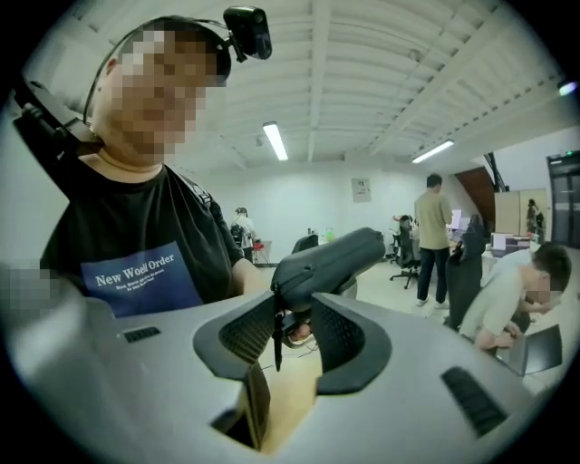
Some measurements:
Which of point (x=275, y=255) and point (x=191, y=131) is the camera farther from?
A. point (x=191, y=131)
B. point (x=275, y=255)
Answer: B
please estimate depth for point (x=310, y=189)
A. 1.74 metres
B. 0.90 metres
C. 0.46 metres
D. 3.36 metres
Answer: D
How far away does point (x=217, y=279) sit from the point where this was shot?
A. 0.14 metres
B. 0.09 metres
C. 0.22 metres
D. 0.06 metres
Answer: C
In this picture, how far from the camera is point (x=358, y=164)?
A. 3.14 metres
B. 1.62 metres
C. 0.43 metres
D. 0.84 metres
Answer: A
